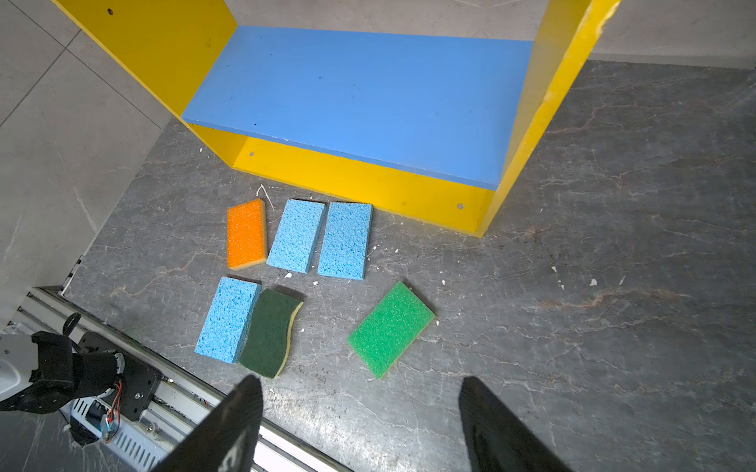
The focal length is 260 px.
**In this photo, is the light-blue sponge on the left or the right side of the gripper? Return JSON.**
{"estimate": "left"}

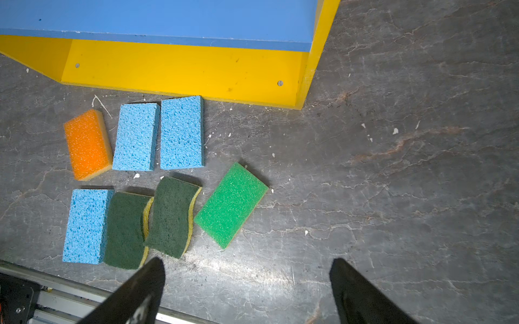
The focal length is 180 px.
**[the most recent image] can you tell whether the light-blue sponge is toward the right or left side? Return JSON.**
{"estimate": "left"}

